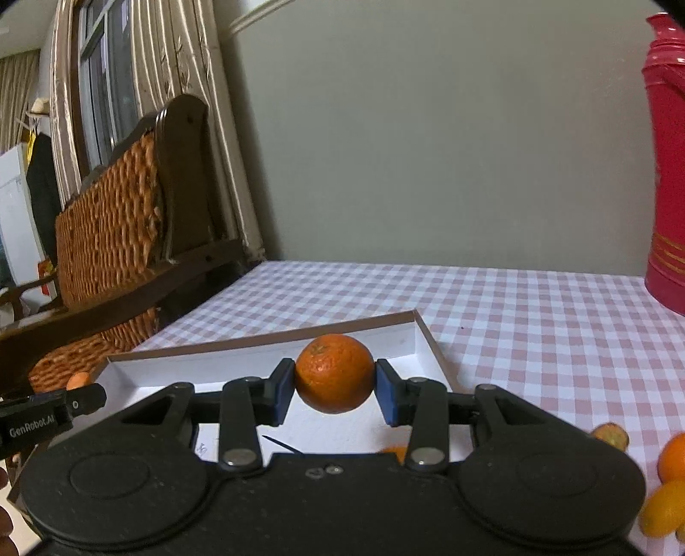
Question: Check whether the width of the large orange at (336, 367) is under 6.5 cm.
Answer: Yes

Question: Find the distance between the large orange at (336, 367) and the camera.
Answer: About 126 mm from the camera.

